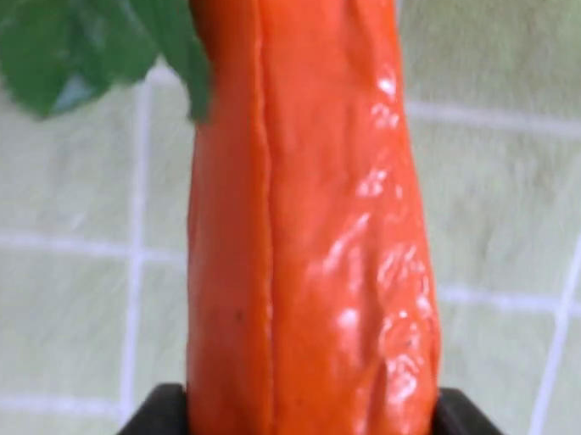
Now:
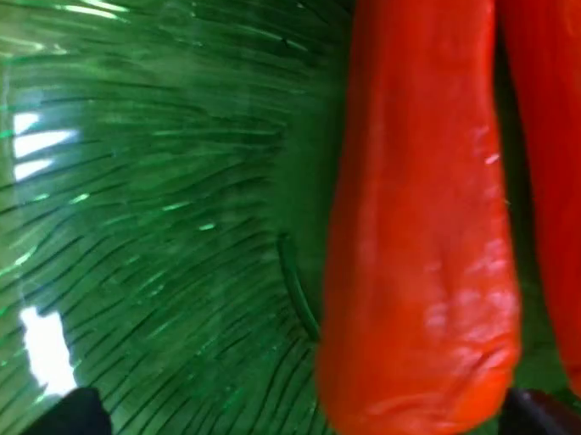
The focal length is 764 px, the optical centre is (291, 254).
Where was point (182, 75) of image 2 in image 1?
out of view
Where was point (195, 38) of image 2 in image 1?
out of view
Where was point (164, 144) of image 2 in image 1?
out of view
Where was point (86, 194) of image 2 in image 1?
out of view
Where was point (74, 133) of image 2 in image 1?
out of view
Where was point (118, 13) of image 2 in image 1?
out of view
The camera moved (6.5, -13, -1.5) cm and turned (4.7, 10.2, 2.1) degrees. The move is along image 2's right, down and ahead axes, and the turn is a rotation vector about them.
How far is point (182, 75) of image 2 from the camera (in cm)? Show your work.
Match in image 1: out of view, so can't triangulate
Estimated depth ≈ 15.7 cm
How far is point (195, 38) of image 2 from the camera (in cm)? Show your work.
Match in image 1: out of view, so can't triangulate
Estimated depth ≈ 15.6 cm
